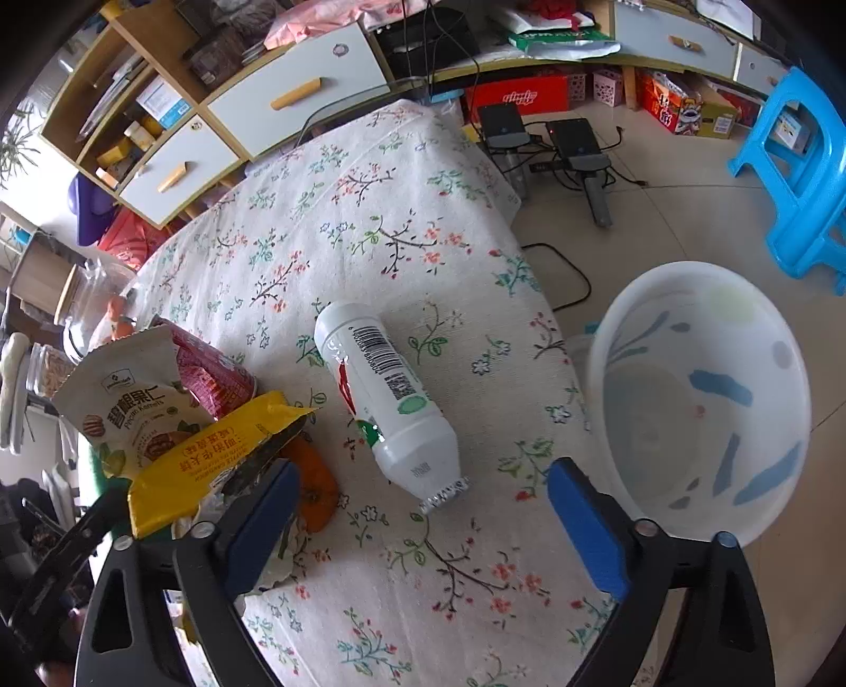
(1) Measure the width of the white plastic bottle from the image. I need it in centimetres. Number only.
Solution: 3.2
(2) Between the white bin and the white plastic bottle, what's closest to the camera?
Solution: white plastic bottle
